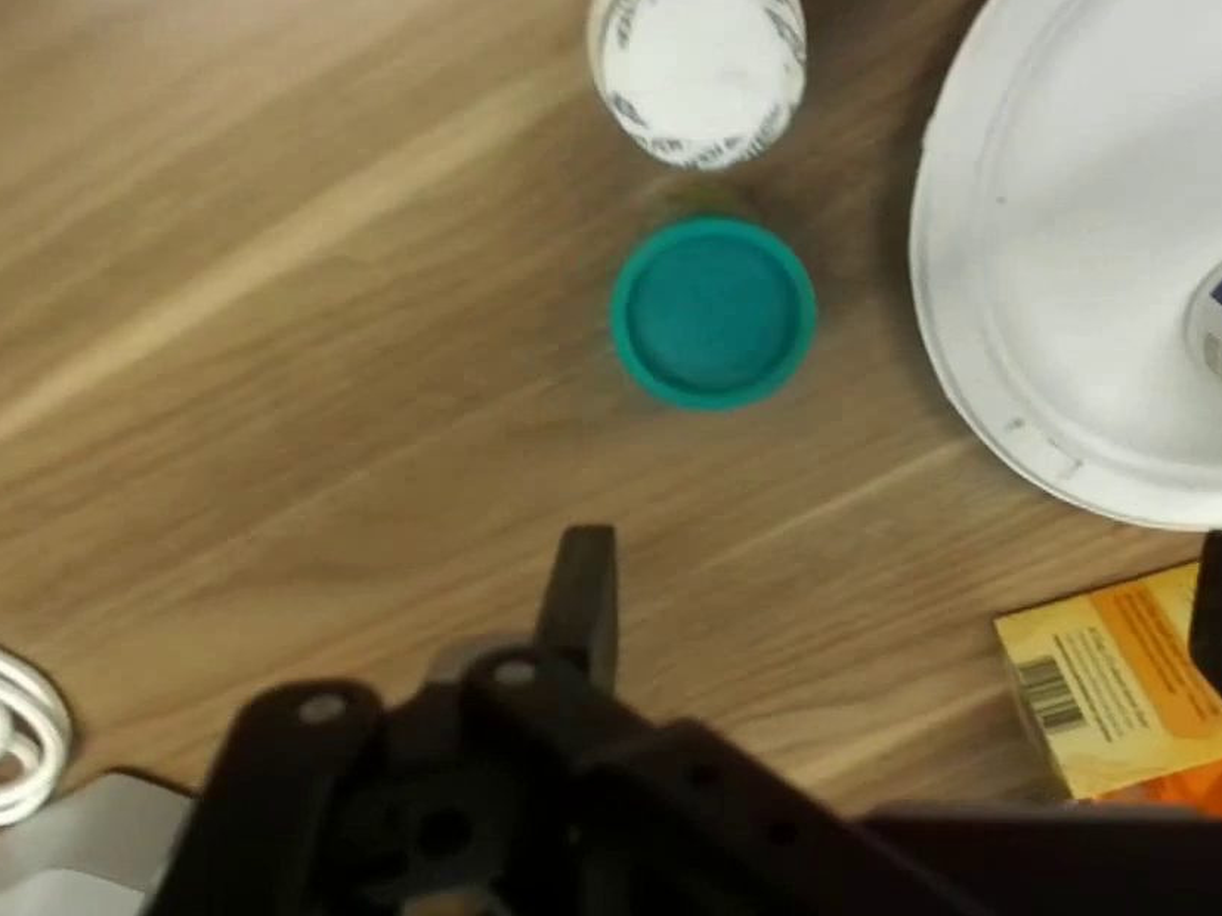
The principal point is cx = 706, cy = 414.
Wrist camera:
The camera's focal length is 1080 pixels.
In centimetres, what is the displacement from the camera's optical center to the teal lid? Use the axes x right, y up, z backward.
(0.3, 2.7, -27.0)
